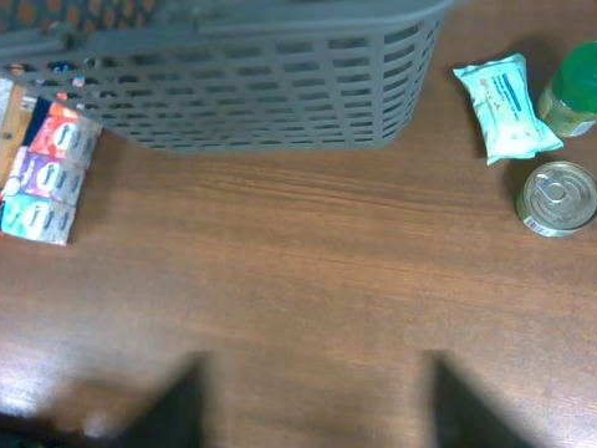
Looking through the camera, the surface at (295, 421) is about 17.4 in away.
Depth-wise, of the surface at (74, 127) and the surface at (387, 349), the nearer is the surface at (387, 349).
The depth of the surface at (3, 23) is 14.6 in.
